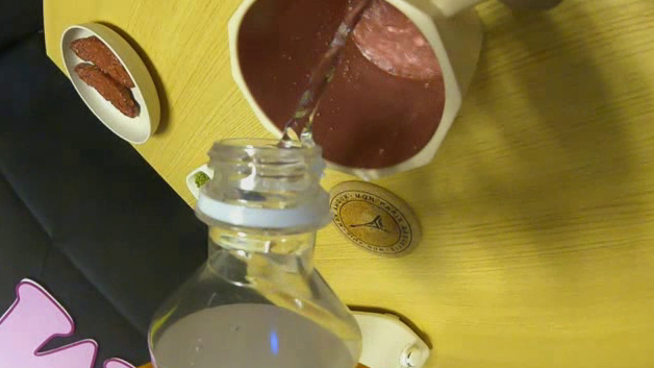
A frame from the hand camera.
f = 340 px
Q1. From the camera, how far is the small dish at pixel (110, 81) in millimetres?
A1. The small dish at pixel (110, 81) sits about 364 millimeters away.

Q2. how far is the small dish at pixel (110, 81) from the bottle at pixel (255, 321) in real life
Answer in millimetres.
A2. Approximately 433 millimeters.

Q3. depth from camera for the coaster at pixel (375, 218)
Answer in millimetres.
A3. About 314 millimeters.

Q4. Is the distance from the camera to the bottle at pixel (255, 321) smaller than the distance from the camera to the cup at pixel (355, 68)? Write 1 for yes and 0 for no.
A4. 1

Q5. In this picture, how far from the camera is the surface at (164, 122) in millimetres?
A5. I'd estimate 407 millimeters.

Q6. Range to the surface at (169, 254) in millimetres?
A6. It's 603 millimeters away.

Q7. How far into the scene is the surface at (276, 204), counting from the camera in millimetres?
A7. It's about 80 millimeters away.

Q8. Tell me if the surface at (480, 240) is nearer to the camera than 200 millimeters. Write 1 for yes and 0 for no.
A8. 0

